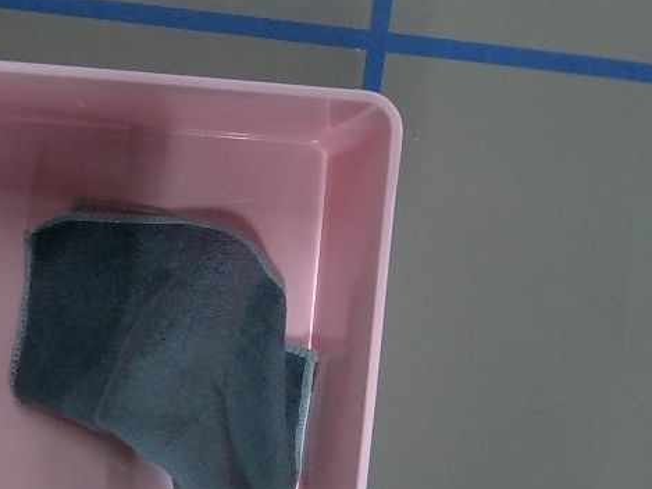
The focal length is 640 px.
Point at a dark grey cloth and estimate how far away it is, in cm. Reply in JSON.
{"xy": [161, 375], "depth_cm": 30.5}
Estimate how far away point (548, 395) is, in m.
0.362
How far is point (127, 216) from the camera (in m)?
0.343
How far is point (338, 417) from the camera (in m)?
0.298
